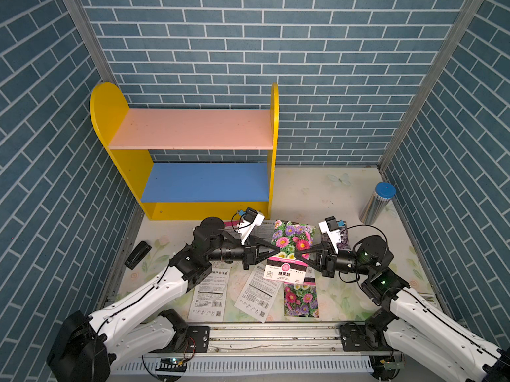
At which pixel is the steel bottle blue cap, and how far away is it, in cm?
(378, 200), 90.1 cm
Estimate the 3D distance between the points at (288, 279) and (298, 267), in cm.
4.6
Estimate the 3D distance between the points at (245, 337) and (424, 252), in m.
0.77
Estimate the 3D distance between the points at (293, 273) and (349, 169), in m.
0.76
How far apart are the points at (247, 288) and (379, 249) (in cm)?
47.4
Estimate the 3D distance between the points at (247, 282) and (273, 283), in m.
0.09
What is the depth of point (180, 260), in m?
0.57
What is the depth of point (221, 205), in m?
1.08
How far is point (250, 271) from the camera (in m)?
0.89
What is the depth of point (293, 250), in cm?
66.9
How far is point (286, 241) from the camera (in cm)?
66.4
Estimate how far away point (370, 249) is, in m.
0.57
